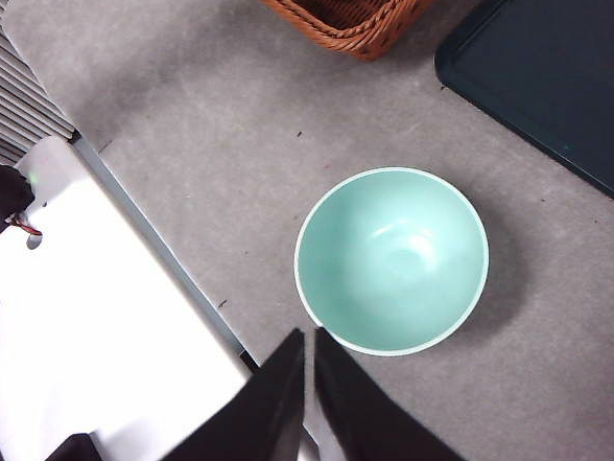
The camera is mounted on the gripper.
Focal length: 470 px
How much distance separates the camera from the spot at pixel <589, 113>? Tell me briefly.
The distance from the camera to the spot at pixel <589, 113> is 0.328 m.

The spot at pixel <312, 361> nearer to the lens than the spot at pixel <163, 19>?
Yep

What's the camera's distance to the spot at pixel <214, 0>? Tell me briefly.
Along the camera's viewing axis, the spot at pixel <214, 0> is 0.493 m out.

depth from camera for the spot at pixel <483, 6>
Tell me briefly.
From where the picture was taken, the spot at pixel <483, 6> is about 0.380 m away.

How far does the camera sit from the spot at pixel <137, 187>? Tell me briefly.
The camera sees the spot at pixel <137, 187> at a depth of 0.446 m.

